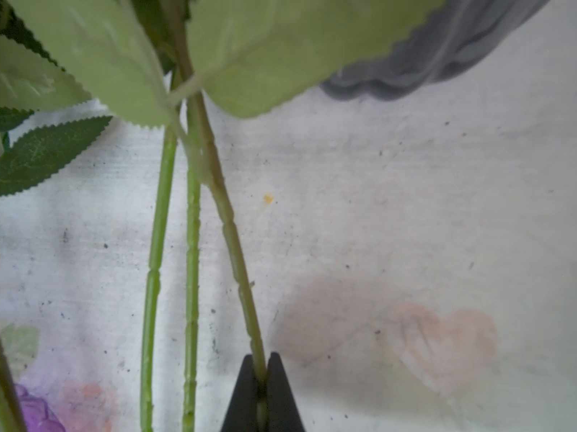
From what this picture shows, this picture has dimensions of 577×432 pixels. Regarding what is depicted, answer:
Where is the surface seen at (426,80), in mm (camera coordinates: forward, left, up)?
(102, -52, 48)

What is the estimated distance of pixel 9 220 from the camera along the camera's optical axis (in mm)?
127

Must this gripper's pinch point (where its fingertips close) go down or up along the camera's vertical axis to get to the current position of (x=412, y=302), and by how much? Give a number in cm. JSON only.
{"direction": "up", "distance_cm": 2.1}

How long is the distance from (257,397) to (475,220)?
10.2 cm

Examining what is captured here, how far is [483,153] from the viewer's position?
105mm

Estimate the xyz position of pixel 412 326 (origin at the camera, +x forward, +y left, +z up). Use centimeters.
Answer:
(10.4, -5.0, -4.2)

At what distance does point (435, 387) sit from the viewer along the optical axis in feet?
0.336

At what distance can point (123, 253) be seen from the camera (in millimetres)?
118

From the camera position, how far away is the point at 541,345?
10.0 cm

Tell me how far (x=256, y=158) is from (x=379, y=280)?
73 millimetres

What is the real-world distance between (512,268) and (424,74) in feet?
0.249

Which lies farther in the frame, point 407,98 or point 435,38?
point 407,98

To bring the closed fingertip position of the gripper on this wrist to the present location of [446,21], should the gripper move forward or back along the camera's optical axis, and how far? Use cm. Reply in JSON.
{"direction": "back", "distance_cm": 1.8}

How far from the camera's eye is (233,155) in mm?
115

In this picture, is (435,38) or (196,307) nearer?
(435,38)

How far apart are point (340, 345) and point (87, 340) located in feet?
0.439

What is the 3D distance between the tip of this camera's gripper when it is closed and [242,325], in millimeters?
22

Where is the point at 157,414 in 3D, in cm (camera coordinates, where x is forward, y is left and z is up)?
(11.3, 6.7, -9.5)

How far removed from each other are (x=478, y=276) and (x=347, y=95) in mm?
85

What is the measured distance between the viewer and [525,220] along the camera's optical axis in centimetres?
10.3

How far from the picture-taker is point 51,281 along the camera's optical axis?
0.122 m

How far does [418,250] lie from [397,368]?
46 millimetres

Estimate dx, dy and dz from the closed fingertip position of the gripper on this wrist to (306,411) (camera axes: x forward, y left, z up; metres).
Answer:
(0.014, -0.018, -0.027)

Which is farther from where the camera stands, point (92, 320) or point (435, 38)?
point (92, 320)

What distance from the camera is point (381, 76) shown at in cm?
9.2
